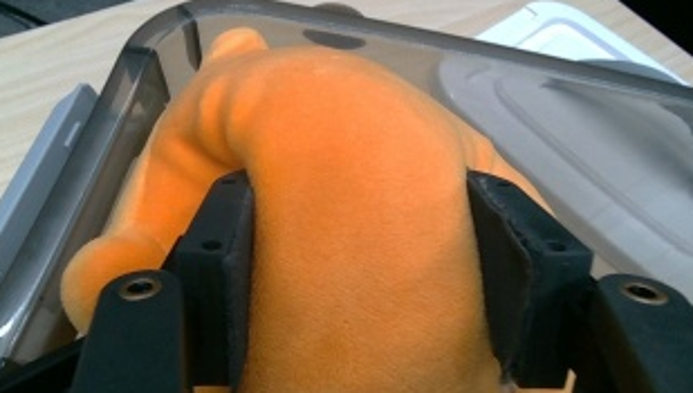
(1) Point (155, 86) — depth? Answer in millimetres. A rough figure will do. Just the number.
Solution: 152
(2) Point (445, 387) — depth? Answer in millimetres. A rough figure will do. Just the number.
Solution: 83
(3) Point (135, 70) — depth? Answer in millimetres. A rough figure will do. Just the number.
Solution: 145
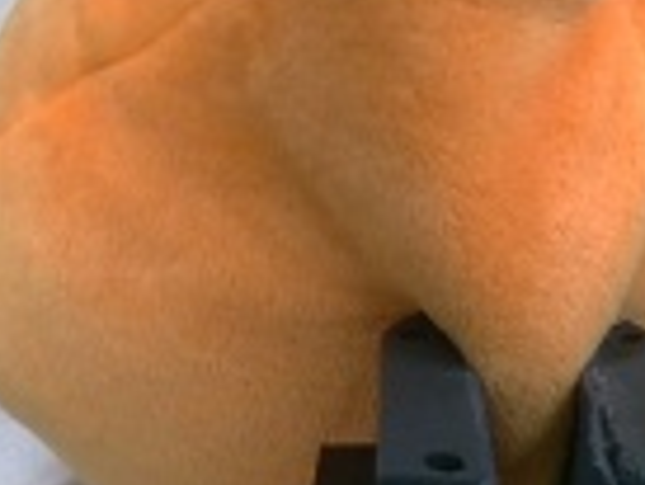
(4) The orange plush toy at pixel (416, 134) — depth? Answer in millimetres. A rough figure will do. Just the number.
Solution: 87
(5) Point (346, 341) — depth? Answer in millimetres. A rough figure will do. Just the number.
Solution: 98
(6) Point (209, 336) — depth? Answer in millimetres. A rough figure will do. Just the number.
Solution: 100
